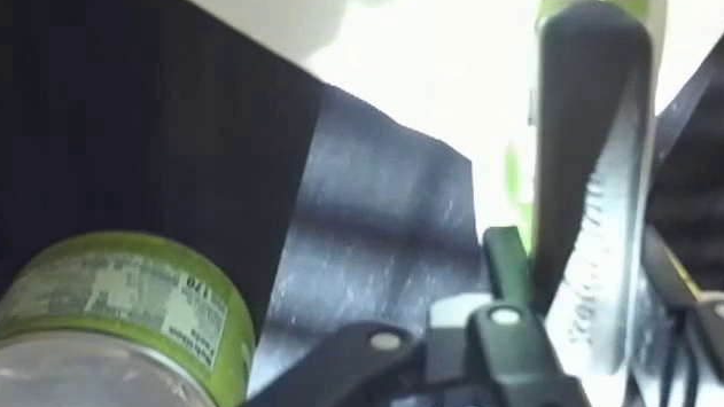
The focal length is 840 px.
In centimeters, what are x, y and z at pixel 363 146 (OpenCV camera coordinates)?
(0.1, -1.9, 27.2)

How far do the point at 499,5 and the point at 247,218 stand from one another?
0.354 feet

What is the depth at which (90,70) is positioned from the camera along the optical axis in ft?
0.858

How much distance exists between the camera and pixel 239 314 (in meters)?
0.285

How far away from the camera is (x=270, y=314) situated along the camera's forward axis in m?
0.300

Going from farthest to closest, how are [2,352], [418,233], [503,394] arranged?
[418,233], [2,352], [503,394]

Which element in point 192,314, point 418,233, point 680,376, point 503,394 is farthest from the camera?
point 418,233

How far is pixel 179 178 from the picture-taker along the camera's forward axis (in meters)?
0.277

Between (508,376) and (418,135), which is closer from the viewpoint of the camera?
(508,376)

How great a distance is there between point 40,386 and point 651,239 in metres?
0.168

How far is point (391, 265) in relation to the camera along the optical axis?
29.2 cm

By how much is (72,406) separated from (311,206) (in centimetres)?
9.3

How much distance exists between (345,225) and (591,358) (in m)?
0.148

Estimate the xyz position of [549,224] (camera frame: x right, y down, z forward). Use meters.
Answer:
(0.032, 0.004, 0.141)

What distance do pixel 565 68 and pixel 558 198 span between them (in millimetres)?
22

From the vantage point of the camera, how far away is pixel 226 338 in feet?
0.873

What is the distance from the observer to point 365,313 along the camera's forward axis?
0.987 feet

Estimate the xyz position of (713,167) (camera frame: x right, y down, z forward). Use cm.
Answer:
(25.3, -2.6, 58.9)

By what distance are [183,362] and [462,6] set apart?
0.131 metres

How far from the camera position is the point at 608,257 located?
0.140 m

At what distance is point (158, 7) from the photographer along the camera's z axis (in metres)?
0.253

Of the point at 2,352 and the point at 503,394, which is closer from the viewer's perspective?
the point at 503,394
